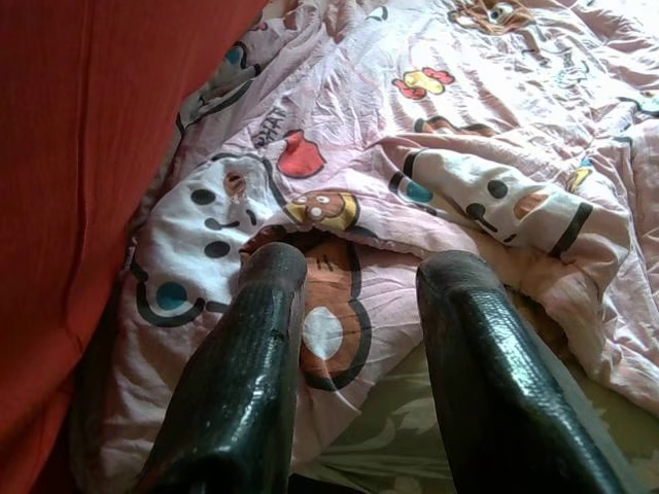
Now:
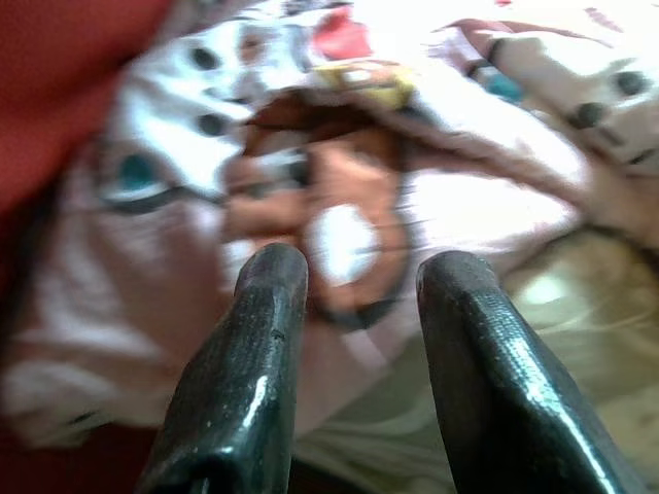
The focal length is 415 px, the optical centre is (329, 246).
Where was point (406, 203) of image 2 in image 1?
[360, 295]
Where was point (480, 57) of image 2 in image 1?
[398, 169]
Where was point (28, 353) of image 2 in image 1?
[113, 434]
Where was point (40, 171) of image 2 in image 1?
[102, 303]
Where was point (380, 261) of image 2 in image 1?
[345, 342]
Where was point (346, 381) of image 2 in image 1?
[335, 421]
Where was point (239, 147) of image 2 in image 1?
[241, 267]
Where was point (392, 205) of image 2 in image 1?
[351, 298]
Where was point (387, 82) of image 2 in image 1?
[337, 211]
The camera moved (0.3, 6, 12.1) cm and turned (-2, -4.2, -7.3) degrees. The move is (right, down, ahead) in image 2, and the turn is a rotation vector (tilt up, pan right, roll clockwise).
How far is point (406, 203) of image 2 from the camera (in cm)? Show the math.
Same point in image 1: (360, 295)
Lens distortion: small
Without the rotation = (360, 295) rotated by (2, 4.2, 7.3) degrees = (385, 286)
Shift in y = 286 - 203 = 83 px
Pixels from centre = 286 - 246 = 40 px
Depth = (focal length × move down - pixels from centre × move ahead) / shift = (415 × 6 - 40 × 12.1) / 83 = (2490 - 484) / 83 = 2006 / 83 = 24.2 cm
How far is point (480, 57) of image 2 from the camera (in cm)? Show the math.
Same point in image 1: (398, 169)
Lens distortion: small
Without the rotation = (398, 169) rotated by (2, 4.2, 7.3) degrees = (441, 164)
Shift in y = 164 - 57 = 107 px
Pixels from centre = 164 - 246 = -82 px
Depth = (focal length × move down - pixels from centre × move ahead) / shift = (415 × 6 - (-82) × 12.1) / 107 = (2490 - (-992.2)) / 107 = 3482.2 / 107 = 32.5 cm
